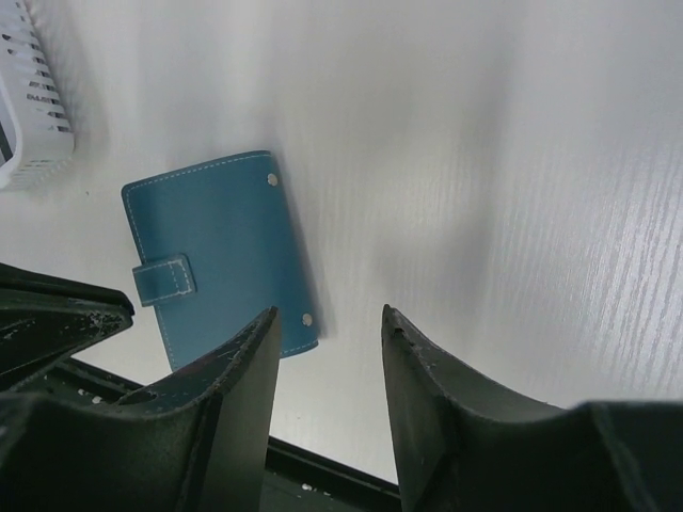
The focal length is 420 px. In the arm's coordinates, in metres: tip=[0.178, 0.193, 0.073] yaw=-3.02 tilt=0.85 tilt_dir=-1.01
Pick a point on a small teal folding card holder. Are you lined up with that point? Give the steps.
Small teal folding card holder: at (211, 229)
Spot straight below the gripper: (389, 286)
Gap right in the image ≈ -0.084 m
Gap up in the image ≈ 0.027 m
Image right, in the arm's axes = (cos(yaw), sin(yaw)) = (cos(-3.02), sin(-3.02)) = (-0.993, -0.121)
Image up, in the arm's axes = (-sin(yaw), cos(yaw)) = (0.121, -0.993)
Move = gap right · image right + gap up · image up = -0.084 · (-0.993, -0.121) + 0.027 · (0.121, -0.993) = (0.087, -0.017) m
New position = tip + move = (0.178, 0.193) + (0.087, -0.017) = (0.265, 0.176) m
Length of the move = √(0.087² + (-0.017)²) = 0.089 m
Lined up (within 0.02 m)? 0.089 ≥ 0.02, so no
